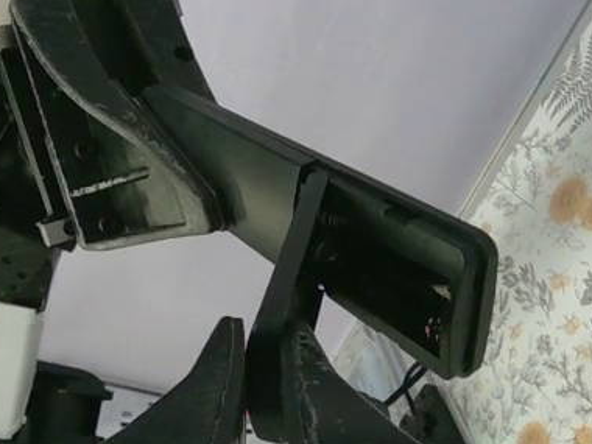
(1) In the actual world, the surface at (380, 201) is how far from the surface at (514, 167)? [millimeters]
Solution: 594 millimeters
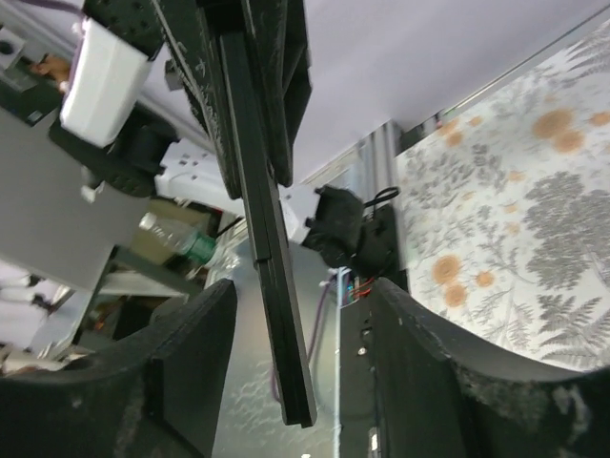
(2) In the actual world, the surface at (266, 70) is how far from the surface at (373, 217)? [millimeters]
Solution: 506 millimeters
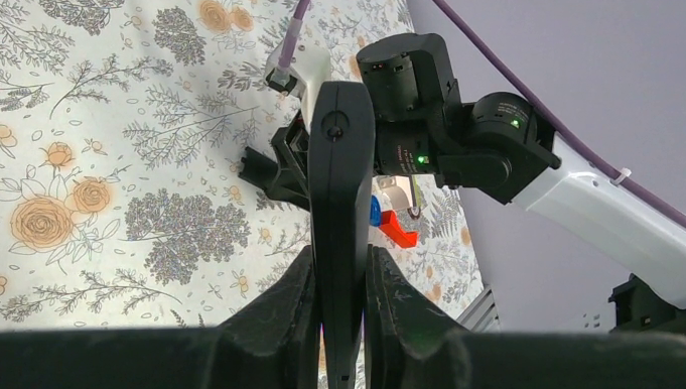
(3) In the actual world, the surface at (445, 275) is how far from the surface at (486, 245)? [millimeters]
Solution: 176 millimeters
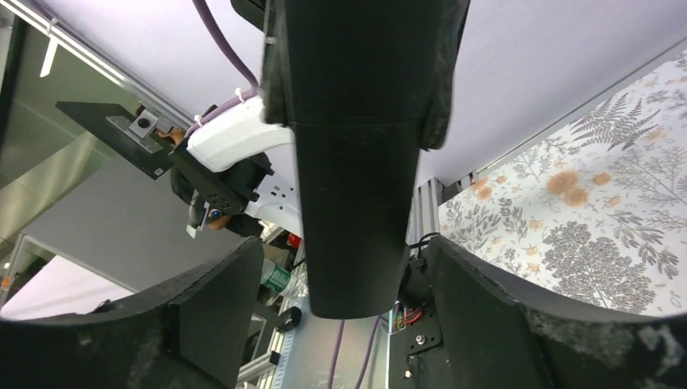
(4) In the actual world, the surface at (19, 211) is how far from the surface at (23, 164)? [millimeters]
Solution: 438 millimeters
